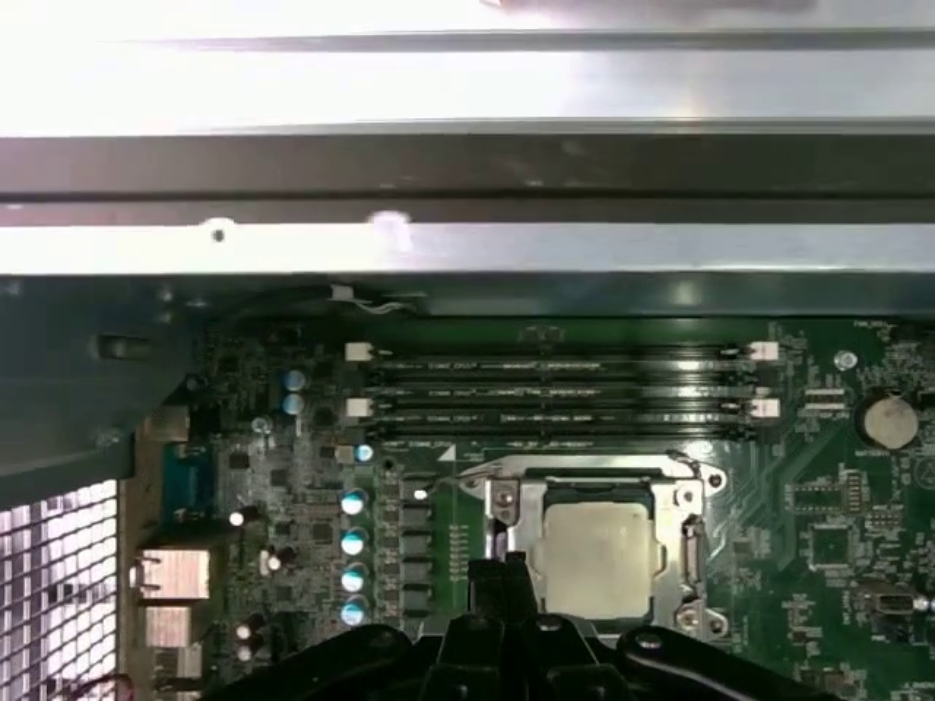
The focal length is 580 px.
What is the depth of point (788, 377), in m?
0.225
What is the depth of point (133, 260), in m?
0.078
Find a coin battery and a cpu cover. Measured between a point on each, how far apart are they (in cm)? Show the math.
Coin battery: at (887, 422), depth ~ 21.8 cm
Cpu cover: at (688, 511), depth ~ 21.7 cm
Difference across the image ~ 8.3 cm
Depth difference = 21.8 - 21.7 = 0.1 cm
Total distance = sqrt(difference across the image**2 + depth difference**2) = sqrt(8.3**2 + 0.1**2) = 8.3 cm
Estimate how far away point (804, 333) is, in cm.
22.5
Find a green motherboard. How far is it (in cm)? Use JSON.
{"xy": [833, 511], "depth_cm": 22.3}
